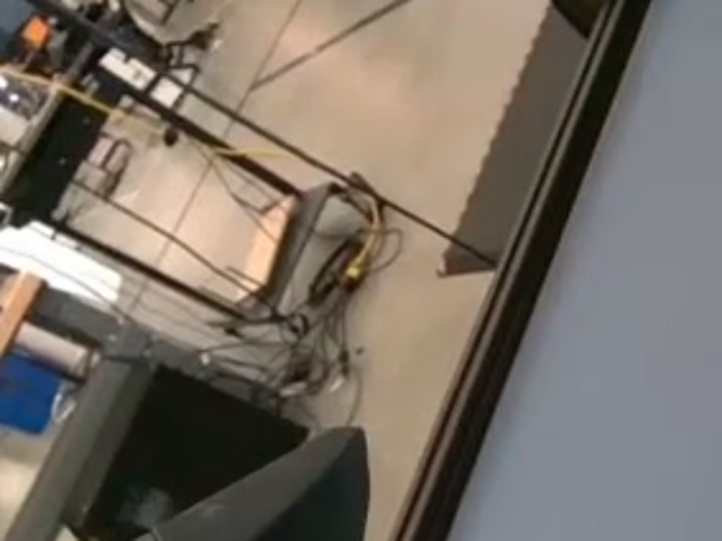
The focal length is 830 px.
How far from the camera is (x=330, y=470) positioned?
92 millimetres

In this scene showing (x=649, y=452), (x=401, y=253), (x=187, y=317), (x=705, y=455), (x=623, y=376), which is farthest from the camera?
(x=187, y=317)

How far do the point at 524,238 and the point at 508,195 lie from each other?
1892 mm

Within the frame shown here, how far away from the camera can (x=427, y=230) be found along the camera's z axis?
8.530 ft

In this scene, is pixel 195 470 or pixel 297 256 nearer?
pixel 195 470

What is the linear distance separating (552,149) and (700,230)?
0.419 ft

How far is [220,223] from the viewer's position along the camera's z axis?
3.457 m

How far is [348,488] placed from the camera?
98 mm

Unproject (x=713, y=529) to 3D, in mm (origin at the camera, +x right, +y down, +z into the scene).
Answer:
(125, 92, 273)

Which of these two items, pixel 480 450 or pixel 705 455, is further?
pixel 480 450

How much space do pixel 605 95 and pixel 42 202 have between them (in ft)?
8.446

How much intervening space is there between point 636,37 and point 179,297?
290.5 centimetres

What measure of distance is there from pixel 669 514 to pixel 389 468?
6.093 feet

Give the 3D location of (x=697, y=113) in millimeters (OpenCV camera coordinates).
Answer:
(168, -80, 397)

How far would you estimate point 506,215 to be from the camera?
2237 millimetres

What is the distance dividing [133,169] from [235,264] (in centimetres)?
51.6

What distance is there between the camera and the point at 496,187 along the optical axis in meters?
2.379

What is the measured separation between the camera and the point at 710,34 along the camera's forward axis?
421 mm

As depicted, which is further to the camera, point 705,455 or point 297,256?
point 297,256

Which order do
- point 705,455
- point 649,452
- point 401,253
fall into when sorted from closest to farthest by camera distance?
point 705,455 < point 649,452 < point 401,253

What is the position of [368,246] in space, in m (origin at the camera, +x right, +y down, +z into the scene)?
(0.036, -0.079, 2.857)

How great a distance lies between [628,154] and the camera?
428 millimetres

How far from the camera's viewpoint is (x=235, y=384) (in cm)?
260.3
